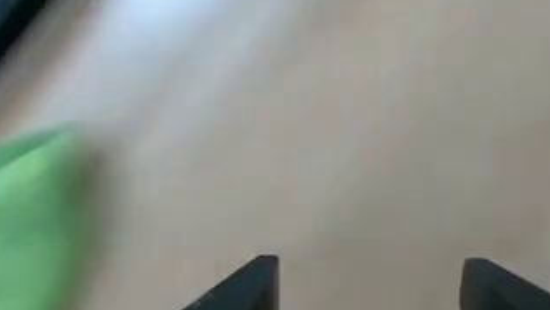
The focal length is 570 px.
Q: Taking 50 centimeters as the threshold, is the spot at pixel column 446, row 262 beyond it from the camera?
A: no
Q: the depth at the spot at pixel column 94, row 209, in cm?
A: 25.6 centimeters
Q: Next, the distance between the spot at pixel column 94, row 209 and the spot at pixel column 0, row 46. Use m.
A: 0.118 meters
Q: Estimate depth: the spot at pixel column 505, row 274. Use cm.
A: 9.3 centimeters
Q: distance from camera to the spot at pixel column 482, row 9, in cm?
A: 22.0 centimeters
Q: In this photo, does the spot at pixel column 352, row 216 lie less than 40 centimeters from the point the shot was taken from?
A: yes
